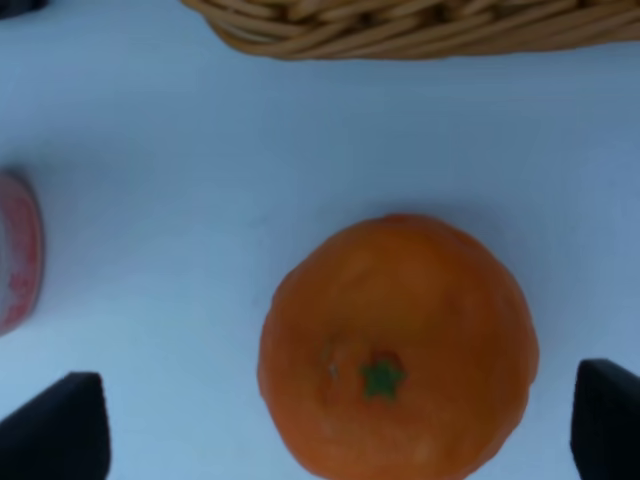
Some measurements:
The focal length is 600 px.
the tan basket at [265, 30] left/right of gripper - Left.
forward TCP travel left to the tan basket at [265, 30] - 3.9 in.
